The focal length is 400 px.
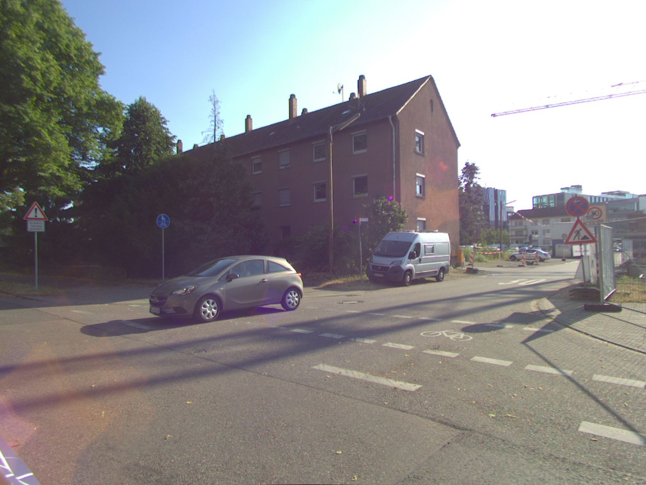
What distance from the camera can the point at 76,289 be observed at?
16.3m

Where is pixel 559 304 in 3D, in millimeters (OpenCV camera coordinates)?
(6250, 1601, 10827)

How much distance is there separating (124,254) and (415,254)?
15118mm

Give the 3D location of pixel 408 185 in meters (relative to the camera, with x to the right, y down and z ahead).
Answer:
(5.23, -3.35, 24.72)

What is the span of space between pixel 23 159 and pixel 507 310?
2336 cm

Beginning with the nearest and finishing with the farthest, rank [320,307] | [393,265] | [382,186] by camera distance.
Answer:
1. [320,307]
2. [393,265]
3. [382,186]

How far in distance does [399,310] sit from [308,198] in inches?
746

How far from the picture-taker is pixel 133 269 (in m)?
21.5

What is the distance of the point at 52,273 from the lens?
24.6 meters

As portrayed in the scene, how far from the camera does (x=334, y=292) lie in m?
15.8

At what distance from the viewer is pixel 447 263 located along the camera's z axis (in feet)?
70.1

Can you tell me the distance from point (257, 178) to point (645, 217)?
1064 inches

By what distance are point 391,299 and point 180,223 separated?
1152cm

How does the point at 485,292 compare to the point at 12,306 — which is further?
the point at 485,292

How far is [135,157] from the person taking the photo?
28454mm

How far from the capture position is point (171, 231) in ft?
65.3

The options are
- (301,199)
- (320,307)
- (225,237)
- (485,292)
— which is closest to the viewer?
(320,307)

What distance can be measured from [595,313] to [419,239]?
33.6 ft

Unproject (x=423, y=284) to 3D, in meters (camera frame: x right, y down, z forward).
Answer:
(4.95, 2.00, 20.01)

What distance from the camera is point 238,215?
20.6 m

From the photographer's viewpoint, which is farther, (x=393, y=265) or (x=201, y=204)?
(x=201, y=204)

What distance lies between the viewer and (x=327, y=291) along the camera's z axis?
15820 mm

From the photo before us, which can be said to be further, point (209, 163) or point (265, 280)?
point (209, 163)
